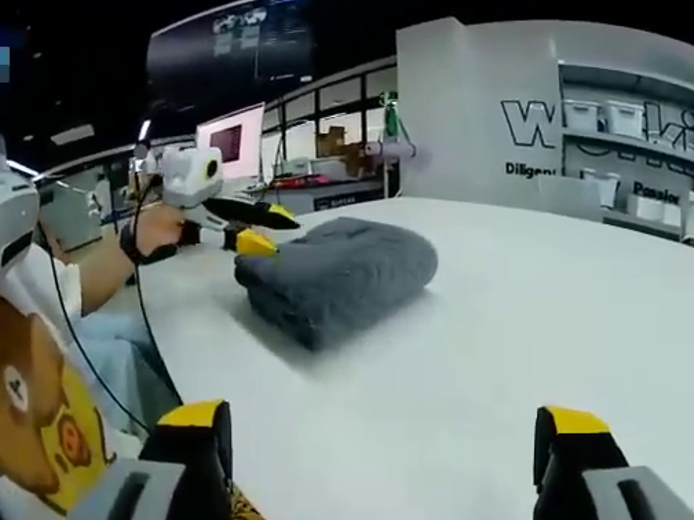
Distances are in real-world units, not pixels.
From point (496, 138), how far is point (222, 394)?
2.90 metres

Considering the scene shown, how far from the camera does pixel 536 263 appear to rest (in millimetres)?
434

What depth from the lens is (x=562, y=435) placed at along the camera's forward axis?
62mm

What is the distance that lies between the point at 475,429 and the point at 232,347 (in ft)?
0.77

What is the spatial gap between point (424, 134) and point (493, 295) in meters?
2.84

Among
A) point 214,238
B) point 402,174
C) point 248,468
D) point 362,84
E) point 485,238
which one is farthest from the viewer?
point 362,84

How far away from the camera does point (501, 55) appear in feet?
6.52

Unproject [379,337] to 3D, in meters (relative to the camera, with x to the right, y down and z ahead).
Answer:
(0.031, 0.076, 0.276)

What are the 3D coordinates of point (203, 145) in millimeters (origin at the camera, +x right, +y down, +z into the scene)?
(-516, -400, 876)

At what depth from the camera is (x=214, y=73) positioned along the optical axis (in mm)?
692

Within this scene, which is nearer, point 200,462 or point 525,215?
point 200,462

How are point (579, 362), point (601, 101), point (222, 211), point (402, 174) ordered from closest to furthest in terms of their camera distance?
point (579, 362) → point (222, 211) → point (601, 101) → point (402, 174)

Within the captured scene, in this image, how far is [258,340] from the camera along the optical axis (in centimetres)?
28.4

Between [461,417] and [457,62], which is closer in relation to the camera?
[461,417]

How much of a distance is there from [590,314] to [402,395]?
0.26m

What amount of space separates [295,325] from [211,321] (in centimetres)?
13.9

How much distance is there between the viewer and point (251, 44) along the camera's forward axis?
655mm

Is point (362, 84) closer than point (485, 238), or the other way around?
point (485, 238)

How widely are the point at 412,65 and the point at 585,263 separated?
9.958 feet

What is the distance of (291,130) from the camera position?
16.267 ft

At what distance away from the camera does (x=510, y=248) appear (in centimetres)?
51.9

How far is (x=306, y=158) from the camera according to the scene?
308.4 centimetres

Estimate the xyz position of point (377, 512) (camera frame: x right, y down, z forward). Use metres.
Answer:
(0.011, 0.132, 0.109)
